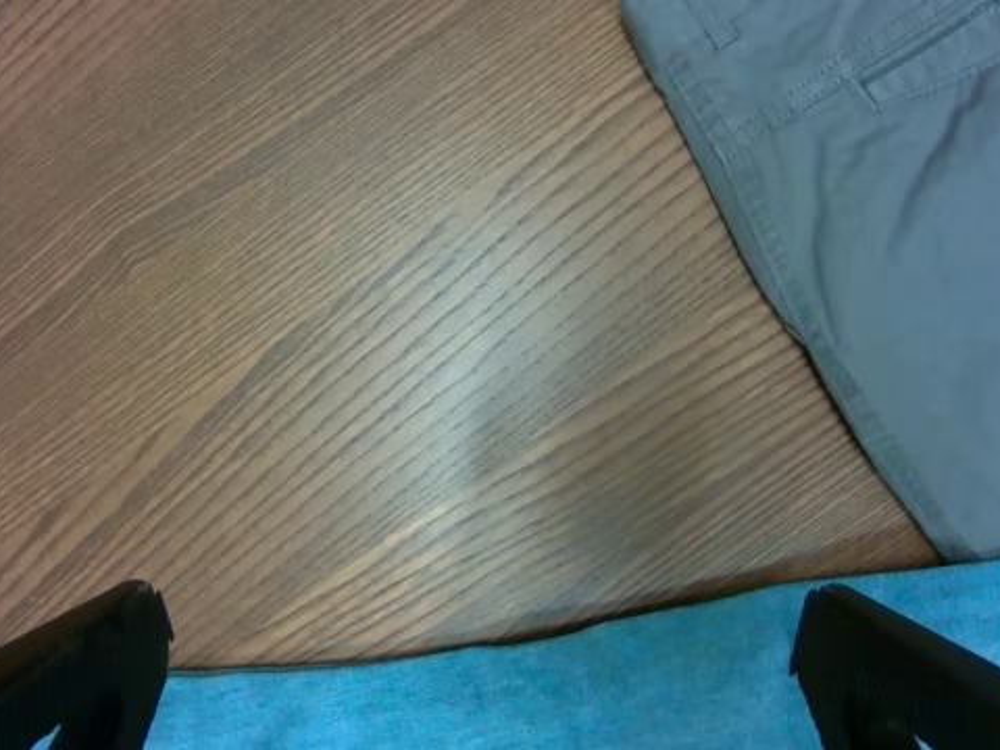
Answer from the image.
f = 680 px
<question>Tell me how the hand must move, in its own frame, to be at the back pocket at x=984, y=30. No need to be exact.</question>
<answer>Move the gripper 23 cm right, 9 cm up and 28 cm forward.</answer>
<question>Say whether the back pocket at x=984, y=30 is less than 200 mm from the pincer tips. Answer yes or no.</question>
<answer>No</answer>
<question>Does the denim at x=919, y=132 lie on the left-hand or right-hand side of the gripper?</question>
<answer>Pretty sure it's right.</answer>
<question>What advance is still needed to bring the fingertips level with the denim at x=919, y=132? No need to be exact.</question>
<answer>Still 26 cm.</answer>
